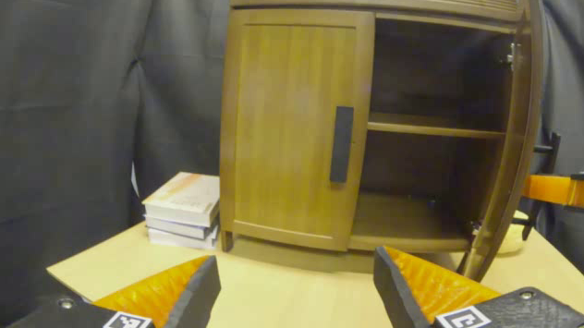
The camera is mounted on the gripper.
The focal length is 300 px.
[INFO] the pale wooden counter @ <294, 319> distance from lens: 20.5 inches
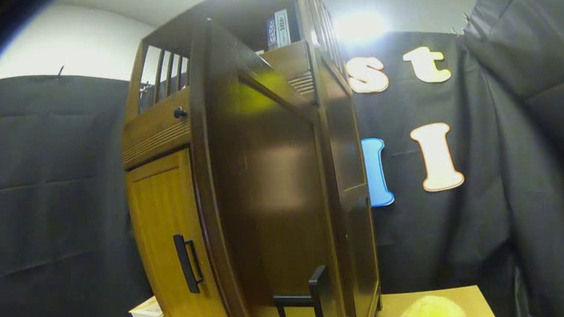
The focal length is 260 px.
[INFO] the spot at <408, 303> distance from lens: 23.9 inches
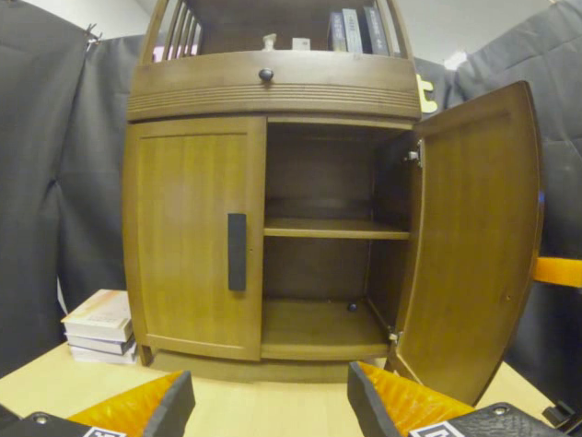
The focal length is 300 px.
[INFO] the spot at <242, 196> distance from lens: 21.2 inches
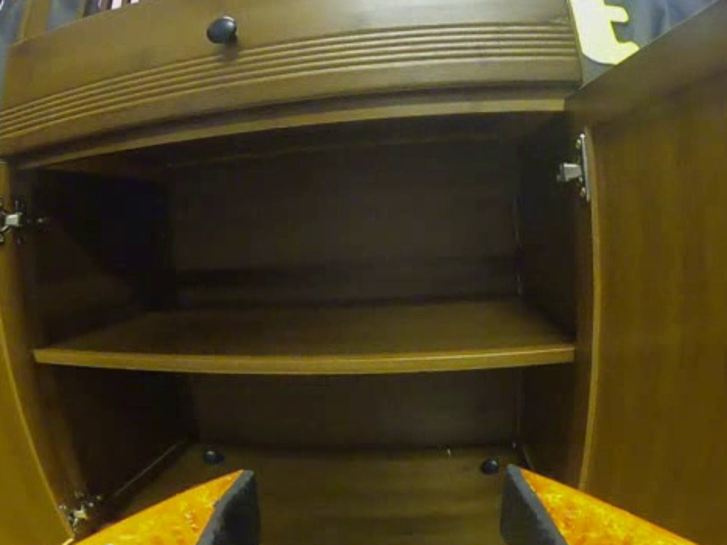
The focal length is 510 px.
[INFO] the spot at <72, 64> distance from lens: 15.9 inches
